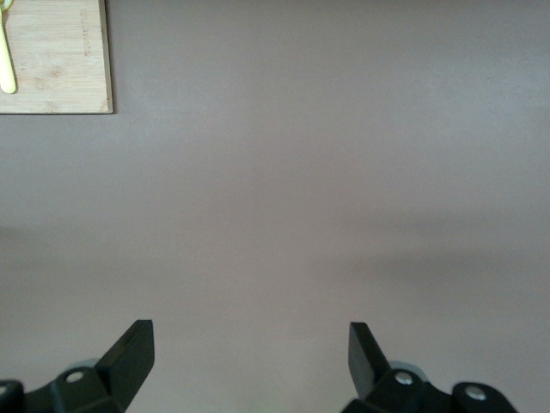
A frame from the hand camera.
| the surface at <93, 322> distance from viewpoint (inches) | 24.9 |
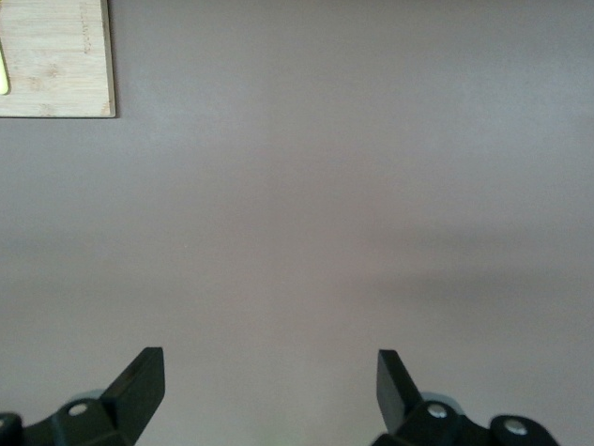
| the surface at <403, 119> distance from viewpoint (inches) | 21.5 |
